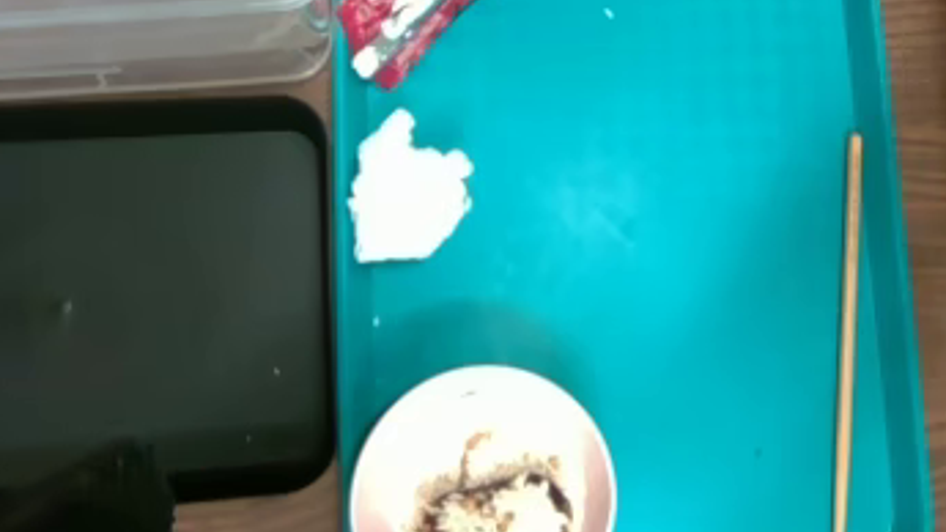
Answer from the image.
Question: Suppose a camera move to centre the black tray near (26, 278) is too small. Which side of centre will the black tray near (26, 278) still be on, left or right?
Answer: left

Question: Which way, left or right, should you tell someone standing behind the camera and facing the same way to turn so the teal plastic tray near (653, 83) is straight ahead?
Answer: right

